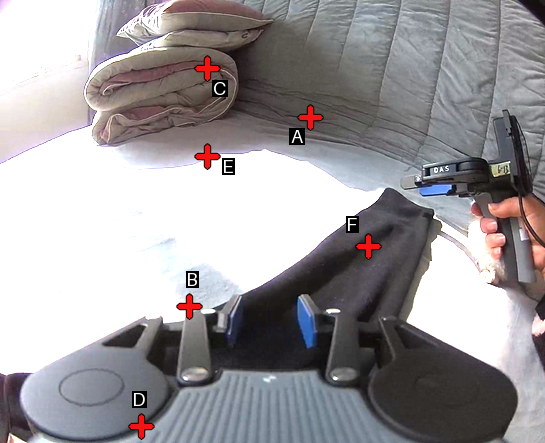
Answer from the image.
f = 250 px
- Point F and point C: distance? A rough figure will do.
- About 773 mm
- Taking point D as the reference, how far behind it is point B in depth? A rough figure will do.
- About 168 mm
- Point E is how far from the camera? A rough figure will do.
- About 487 mm
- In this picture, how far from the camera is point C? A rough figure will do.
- About 681 mm
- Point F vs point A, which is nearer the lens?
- Point F
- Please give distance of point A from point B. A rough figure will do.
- About 632 mm
